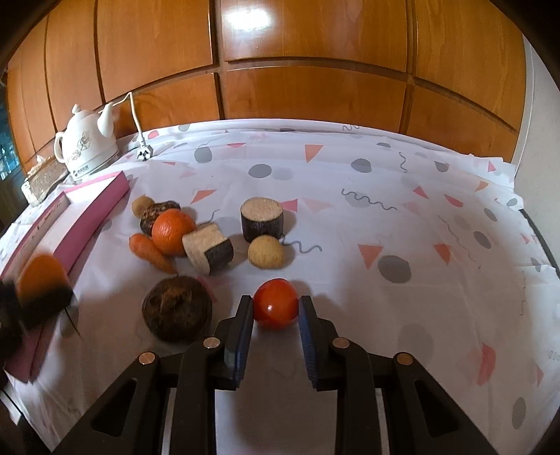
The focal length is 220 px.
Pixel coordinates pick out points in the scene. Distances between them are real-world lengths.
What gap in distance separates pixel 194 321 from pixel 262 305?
0.040 meters

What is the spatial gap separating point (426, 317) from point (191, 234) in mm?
179

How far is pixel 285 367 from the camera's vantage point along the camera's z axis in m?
0.107

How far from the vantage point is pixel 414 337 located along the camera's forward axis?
110 mm

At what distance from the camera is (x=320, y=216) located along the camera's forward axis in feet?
0.669

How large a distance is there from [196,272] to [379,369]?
139 mm

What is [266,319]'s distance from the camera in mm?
112

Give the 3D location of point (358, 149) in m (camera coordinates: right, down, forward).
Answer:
(0.116, -0.131, 0.264)

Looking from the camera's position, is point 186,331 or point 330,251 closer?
point 186,331

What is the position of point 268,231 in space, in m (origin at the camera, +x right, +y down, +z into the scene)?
(-0.005, -0.010, 0.170)

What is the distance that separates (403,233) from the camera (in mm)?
182

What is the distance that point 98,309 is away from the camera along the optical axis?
12.4 cm

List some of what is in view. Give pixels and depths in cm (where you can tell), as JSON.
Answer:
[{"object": "red tomato", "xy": [275, 304], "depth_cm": 11.2}, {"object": "white teapot", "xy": [88, 145]}, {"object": "carrot", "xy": [150, 252], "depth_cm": 15.4}, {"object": "power strip", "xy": [145, 152], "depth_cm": 33.2}, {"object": "patterned tablecloth", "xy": [402, 227], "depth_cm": 19.0}, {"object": "tissue box", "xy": [44, 176]}]

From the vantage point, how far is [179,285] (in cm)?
11.7

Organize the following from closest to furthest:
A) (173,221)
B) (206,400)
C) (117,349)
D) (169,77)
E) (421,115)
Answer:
1. (206,400)
2. (117,349)
3. (173,221)
4. (421,115)
5. (169,77)

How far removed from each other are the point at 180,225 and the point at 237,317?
3.65 inches

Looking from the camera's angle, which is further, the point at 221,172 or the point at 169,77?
the point at 169,77

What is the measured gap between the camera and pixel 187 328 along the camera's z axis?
108 millimetres
